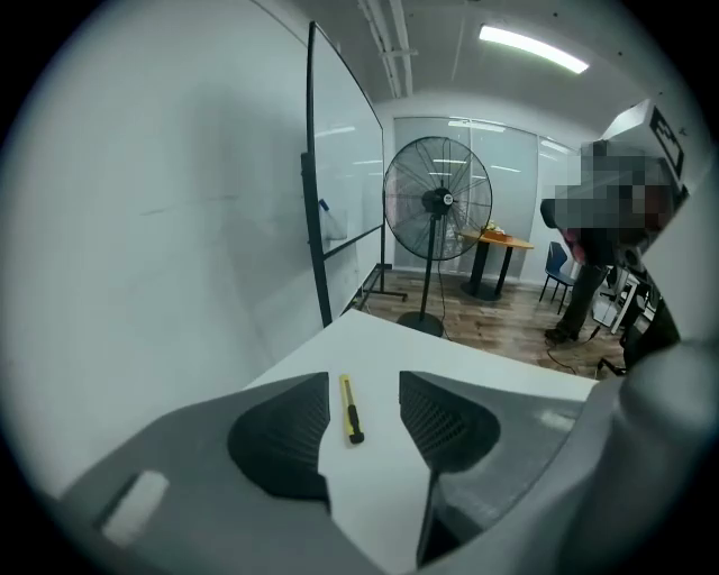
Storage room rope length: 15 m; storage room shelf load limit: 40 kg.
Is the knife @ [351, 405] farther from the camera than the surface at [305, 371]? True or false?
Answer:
false
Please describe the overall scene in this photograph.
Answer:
A yellow and black utility knife lies on a white table between the dark pads of a gripper. Behind the table are a whiteboard on a stand, a large black pedestal fan, a wooden-topped table and a blue chair on a wood-patterned floor. A person whose upper body is pixelated stands on the right.
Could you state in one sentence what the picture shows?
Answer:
The picture shows a wide-angle view from a gripper positioned over a yellow and black utility knife on a white table, in a room with a whiteboard, a large fan and a person.
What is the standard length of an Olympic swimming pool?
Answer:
An Olympic swimming pool is 50 metres long.
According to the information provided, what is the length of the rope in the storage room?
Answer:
The rope in the storage room is 15 m long.
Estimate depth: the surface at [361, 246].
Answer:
It's roughly 1.73 metres from the lens.
